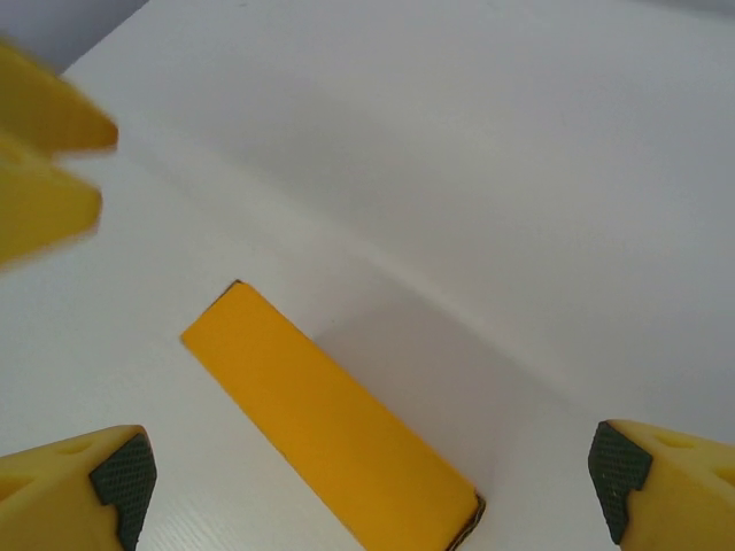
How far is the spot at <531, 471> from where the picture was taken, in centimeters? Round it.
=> That's 25 centimeters.
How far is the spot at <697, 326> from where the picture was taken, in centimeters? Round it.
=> That's 26 centimeters.
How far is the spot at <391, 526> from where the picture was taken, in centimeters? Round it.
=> That's 15 centimeters.
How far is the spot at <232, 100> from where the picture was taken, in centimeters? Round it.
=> That's 46 centimeters.
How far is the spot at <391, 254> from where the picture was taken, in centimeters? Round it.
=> That's 33 centimeters.
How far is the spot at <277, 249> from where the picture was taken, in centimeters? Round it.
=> That's 36 centimeters.
